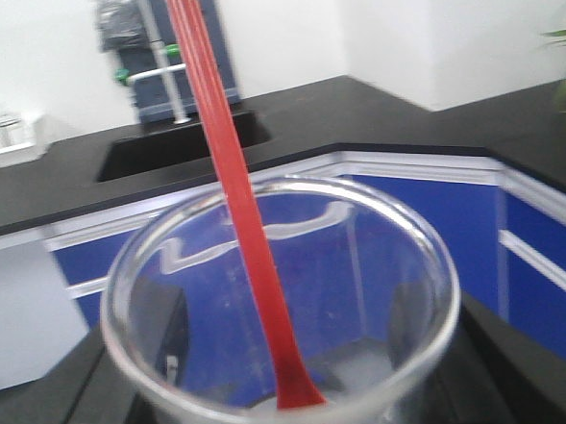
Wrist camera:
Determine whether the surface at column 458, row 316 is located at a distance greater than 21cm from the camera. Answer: Nope.
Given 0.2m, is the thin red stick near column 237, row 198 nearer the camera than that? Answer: Yep.
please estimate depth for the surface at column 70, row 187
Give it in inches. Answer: Roughly 52.2in.
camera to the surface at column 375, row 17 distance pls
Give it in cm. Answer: 150.9cm from the camera.
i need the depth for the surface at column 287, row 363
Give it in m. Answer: Around 0.100m.
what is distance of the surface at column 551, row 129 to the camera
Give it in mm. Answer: About 1051mm from the camera.
